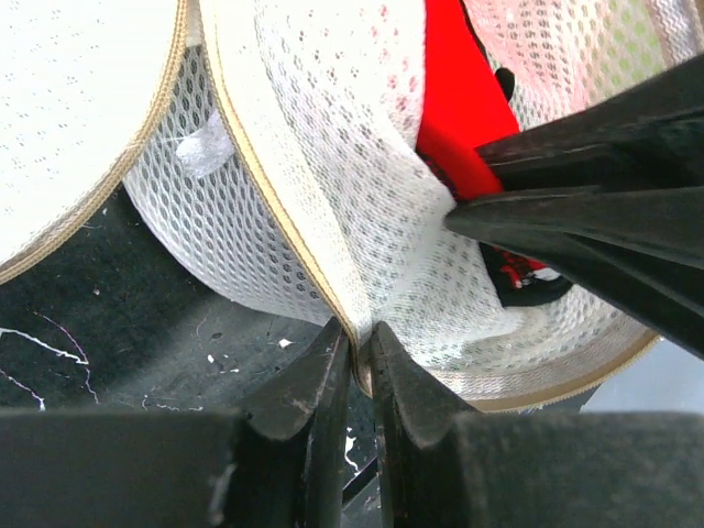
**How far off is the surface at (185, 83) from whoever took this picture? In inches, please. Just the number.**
4.7

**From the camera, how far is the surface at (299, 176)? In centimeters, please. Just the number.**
10.4

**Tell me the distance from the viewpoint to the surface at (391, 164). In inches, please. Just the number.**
4.0

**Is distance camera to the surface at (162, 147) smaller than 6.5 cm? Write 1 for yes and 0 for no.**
0

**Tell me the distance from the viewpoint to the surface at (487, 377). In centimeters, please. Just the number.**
14.6

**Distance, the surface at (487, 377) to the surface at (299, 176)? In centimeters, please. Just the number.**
8.7

